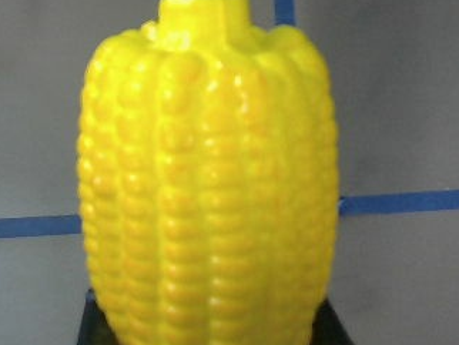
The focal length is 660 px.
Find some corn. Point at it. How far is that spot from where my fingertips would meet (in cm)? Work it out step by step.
Where the fingertips would meet: at (204, 324), depth: about 16.0 cm
Corn: at (207, 173), depth: about 11.4 cm
Ahead = object depth - fingertip depth = 11.4 - 16.0 = -4.6 cm
Right of the fingertips: about -0.3 cm
Down from the fingertips: about -4.3 cm
Straight-line distance = sqrt(ahead^2 + right^2 + down^2) = sqrt((-4.6)^2 + (-0.3)^2 + (-4.3)^2) = 6.3 cm
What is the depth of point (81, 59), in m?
0.329
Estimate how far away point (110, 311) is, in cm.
13.3
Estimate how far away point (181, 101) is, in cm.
11.3
